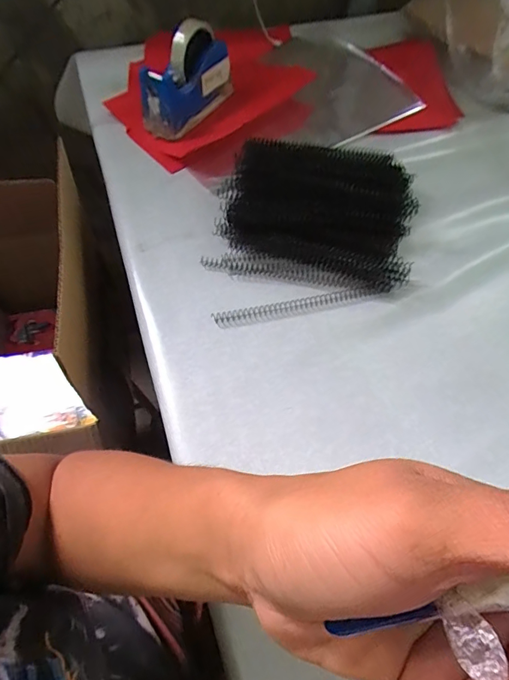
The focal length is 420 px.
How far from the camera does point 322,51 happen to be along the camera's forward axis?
894mm

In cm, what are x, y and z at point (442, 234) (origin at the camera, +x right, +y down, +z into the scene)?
(24.9, -13.8, 55.9)

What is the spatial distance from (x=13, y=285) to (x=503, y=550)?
0.836 meters

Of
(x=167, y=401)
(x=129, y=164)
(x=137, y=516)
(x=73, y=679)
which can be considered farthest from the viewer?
(x=129, y=164)

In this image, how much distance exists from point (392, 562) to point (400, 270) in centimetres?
44.6

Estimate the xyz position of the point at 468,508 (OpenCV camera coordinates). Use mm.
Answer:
(51, 41, 102)

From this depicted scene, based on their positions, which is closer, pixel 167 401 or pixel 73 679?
pixel 73 679

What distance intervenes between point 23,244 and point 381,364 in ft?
1.859

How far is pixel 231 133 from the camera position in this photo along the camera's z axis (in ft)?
2.040

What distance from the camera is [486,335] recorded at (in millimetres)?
482

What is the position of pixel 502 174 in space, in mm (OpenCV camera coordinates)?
(377, -251, 646)

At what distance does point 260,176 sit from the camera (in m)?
0.562

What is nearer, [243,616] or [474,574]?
[474,574]

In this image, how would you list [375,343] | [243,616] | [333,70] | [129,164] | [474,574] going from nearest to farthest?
[474,574] < [243,616] < [375,343] < [129,164] < [333,70]

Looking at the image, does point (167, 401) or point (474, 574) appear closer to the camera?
point (474, 574)

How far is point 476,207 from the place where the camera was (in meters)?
0.608

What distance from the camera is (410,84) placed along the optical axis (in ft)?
2.348

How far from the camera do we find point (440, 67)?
28.90 inches

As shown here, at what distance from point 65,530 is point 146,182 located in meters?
0.480

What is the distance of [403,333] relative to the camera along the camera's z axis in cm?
47.9

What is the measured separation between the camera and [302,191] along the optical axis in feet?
1.745

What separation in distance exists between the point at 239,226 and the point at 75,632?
1.424 feet

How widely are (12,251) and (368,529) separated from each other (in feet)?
2.390
